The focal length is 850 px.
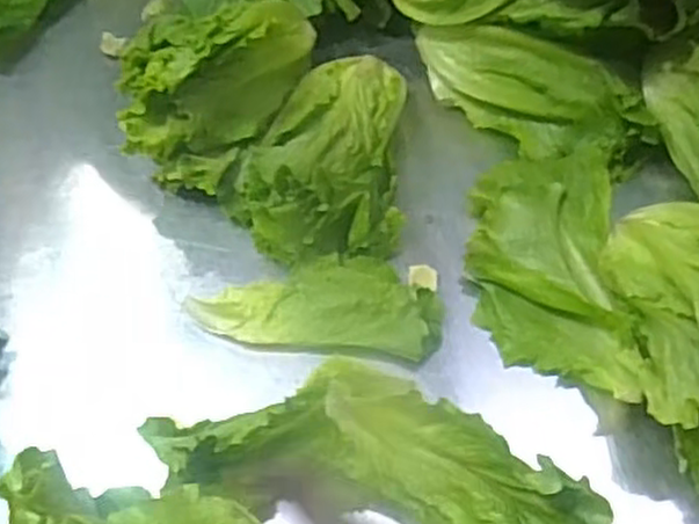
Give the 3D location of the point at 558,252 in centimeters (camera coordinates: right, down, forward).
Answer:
(13.2, -0.6, 53.8)

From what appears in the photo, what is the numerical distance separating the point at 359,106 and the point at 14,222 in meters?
0.26

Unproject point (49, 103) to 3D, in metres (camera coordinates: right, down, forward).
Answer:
(-0.230, -0.121, 0.650)

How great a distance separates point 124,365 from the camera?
599mm

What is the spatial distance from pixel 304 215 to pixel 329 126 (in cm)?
6.6

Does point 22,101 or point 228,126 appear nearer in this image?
point 228,126

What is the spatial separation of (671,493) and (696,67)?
0.27 metres

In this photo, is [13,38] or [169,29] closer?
[169,29]

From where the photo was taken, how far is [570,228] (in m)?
0.55

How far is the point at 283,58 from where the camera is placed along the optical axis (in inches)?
23.69

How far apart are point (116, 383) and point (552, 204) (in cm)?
32.1

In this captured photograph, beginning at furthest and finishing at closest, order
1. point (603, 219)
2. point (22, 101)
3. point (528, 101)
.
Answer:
point (22, 101)
point (528, 101)
point (603, 219)

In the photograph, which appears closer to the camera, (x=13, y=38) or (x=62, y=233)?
(x=62, y=233)

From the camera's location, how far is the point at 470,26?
581 mm

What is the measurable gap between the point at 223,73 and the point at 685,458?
0.36 m

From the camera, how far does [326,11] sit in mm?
640

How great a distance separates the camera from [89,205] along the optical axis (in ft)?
1.99

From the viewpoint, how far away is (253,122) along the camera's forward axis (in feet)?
1.93

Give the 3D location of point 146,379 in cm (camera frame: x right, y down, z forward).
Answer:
(-14.5, 8.4, 60.5)

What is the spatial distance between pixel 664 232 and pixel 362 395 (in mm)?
199

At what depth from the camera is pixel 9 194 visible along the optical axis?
1.989 ft

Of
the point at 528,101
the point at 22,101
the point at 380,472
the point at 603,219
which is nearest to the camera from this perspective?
the point at 380,472

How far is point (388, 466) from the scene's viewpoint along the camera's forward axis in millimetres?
463
